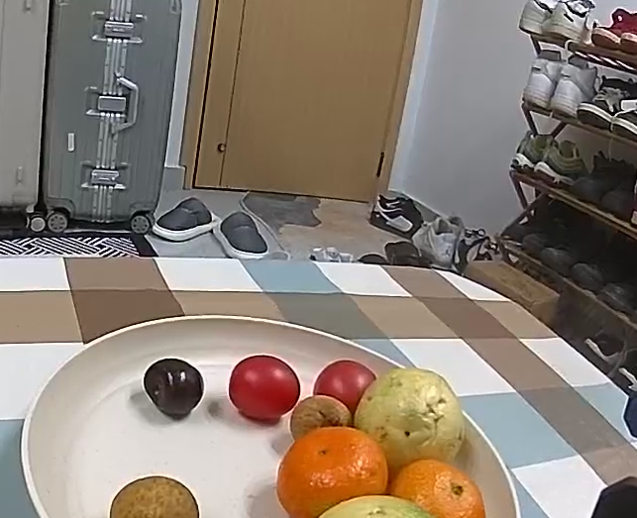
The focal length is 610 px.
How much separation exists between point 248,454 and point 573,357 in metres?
0.323

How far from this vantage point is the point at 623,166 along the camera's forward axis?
1564mm

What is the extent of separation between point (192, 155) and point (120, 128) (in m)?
0.696

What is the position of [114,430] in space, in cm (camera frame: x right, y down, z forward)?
(-8.3, 7.0, 23.2)

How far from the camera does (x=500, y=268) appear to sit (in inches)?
65.44

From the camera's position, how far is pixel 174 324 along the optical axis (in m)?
0.285

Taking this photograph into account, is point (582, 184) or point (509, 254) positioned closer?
point (582, 184)

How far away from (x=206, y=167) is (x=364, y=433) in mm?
2150

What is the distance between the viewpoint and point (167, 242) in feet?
5.546

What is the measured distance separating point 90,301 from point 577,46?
5.366ft

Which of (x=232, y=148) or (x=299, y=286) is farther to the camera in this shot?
(x=232, y=148)

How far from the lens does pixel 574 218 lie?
1773mm

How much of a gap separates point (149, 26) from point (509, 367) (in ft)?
4.631

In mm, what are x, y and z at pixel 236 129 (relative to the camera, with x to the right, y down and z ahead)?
(-294, -500, 2299)

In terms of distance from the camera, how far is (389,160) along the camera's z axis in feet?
8.811

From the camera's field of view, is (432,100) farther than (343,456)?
Yes

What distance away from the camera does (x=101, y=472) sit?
0.208 m

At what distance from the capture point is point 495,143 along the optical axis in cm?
220.7

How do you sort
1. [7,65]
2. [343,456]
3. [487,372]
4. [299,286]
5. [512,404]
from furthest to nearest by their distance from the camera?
[7,65] > [299,286] > [487,372] > [512,404] > [343,456]

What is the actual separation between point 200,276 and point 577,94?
146.6 centimetres

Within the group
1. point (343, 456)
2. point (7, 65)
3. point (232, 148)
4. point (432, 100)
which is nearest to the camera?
point (343, 456)

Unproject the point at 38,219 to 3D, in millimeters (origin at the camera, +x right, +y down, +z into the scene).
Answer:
(-766, -129, 1568)

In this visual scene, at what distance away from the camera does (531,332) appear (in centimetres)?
48.4
